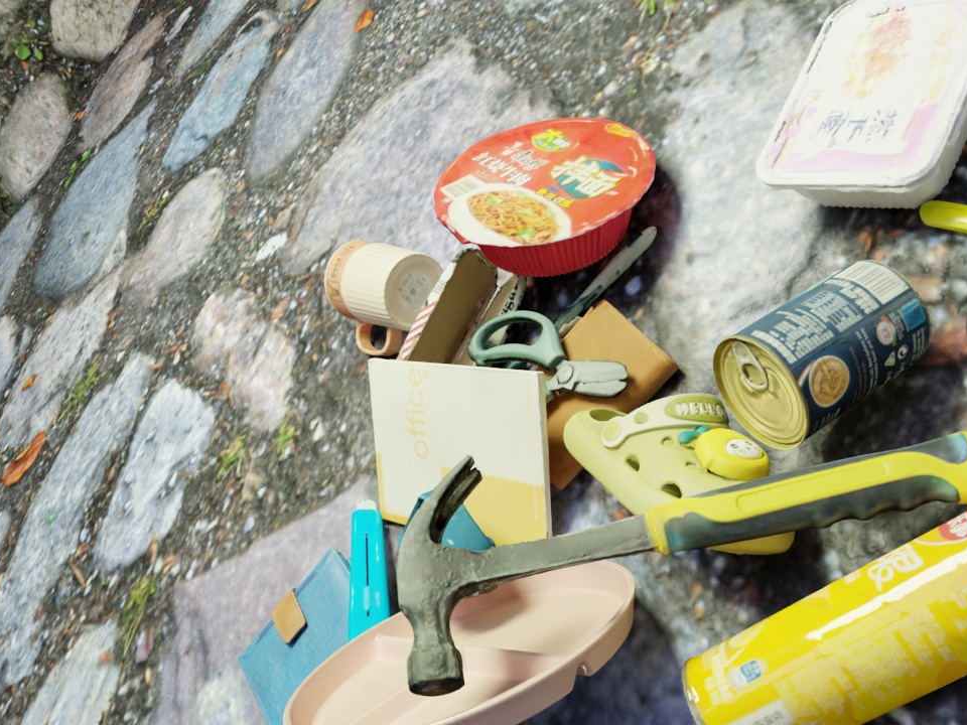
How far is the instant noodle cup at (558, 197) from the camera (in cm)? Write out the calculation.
Edge pixels: (434, 190), (647, 190)
Physical size parallel to the image plane: about 18.5 cm
Apparent size = 647 - 434 = 213 px
Focal length: about 920 px
Distance = focal length * physical size / apparent size = 920 * 18.5 / 213 = 79.9 cm
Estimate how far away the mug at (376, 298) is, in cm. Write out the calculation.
Edge pixels: (420, 252), (363, 353)
Physical size parallel to the image plane: about 11.7 cm
Apparent size = sqrt((420 - 363)^2 + (353 - 252)^2) = 116 px
Distance = focal length * physical size / apparent size = 920 * 11.7 / 116 = 92.8 cm
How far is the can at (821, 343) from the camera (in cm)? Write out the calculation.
Edge pixels: (731, 412), (915, 290)
Physical size parallel to the image plane: about 13.4 cm
Apparent size = sqrt((915 - 731)^2 + (412 - 290)^2) = 221 px
Distance = focal length * physical size / apparent size = 920 * 13.4 / 221 = 55.8 cm
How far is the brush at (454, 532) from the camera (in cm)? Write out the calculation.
Edge pixels: (397, 541), (493, 542)
Physical size parallel to the image plane: about 7.1 cm
Apparent size = sqrt((493 - 397)^2 + (542 - 541)^2) = 96 px
Distance = focal length * physical size / apparent size = 920 * 7.1 / 96 = 68.0 cm
